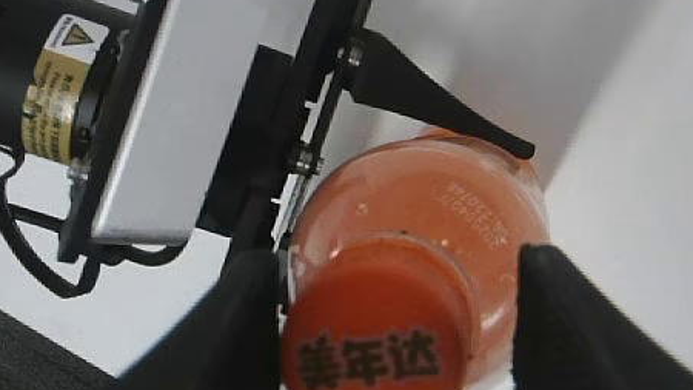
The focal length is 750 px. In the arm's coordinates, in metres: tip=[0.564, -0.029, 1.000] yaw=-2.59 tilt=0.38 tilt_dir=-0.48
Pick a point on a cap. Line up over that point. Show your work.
Cap: at (376, 364)
Spot straight below the gripper: (401, 307)
Offset right in the picture ≈ -0.003 m
Offset up in the picture ≈ -0.006 m
Picture right, in the arm's axes = (cos(yaw), sin(yaw)) = (cos(-2.59), sin(-2.59)) = (-0.852, -0.524)
Picture up, in the arm's axes = (-sin(yaw), cos(yaw)) = (0.524, -0.852)
Move = offset right × picture right + offset up × picture up = -0.003 × (-0.852, -0.524) + (-0.006) × (0.524, -0.852) = (-0.001, 0.007) m
Goal = tip + move = (0.564, -0.029) + (-0.001, 0.007) = (0.563, -0.022) m
Distance to move = √((-0.001)² + 0.007²) = 0.007 m
Lined up already (within 0.02 m)? 0.007 < 0.02, so yes
